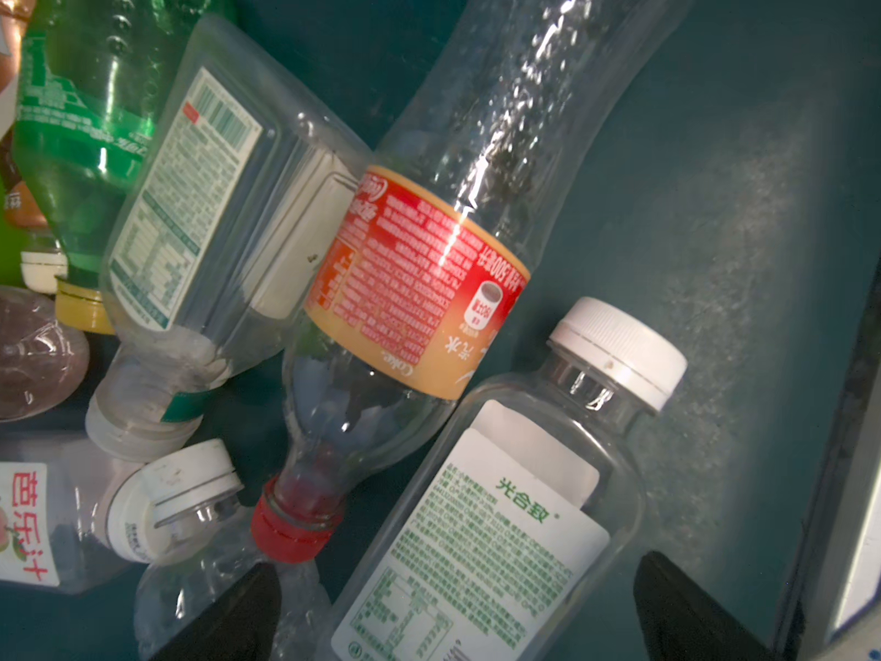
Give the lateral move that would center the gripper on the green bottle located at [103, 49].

Left: 11.6 cm.

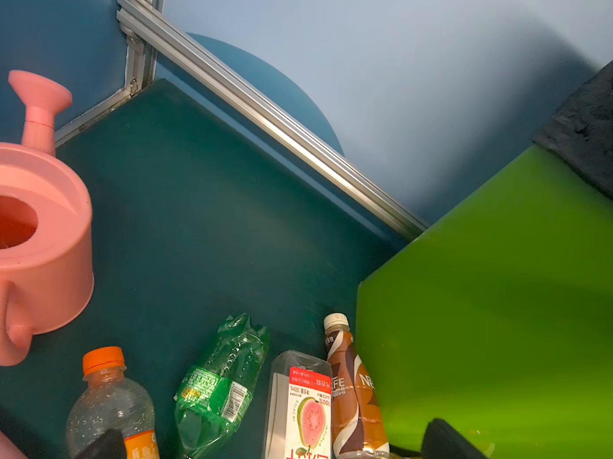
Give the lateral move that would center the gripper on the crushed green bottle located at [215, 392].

Left: 4.9 cm.

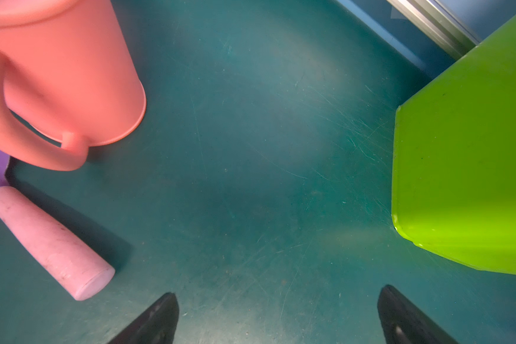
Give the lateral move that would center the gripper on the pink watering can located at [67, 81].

Left: 12.3 cm.

